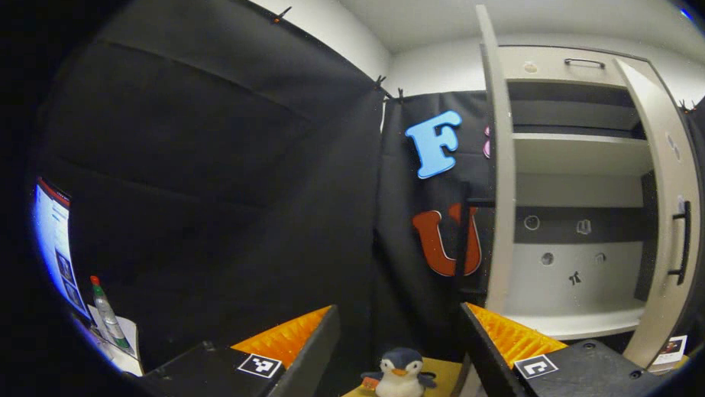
distance from point column 277, row 141 to the cabinet shelves at column 570, row 319 ... 975 mm
sensor-to-penguin plush at column 399, row 379 distance ... 414 mm
viewer distance to the cabinet shelves at column 570, row 319 ... 333 mm
more distant: point column 277, row 141 or point column 404, row 24 ... point column 404, row 24
estimated depth of point column 580, row 295 ... 381 mm
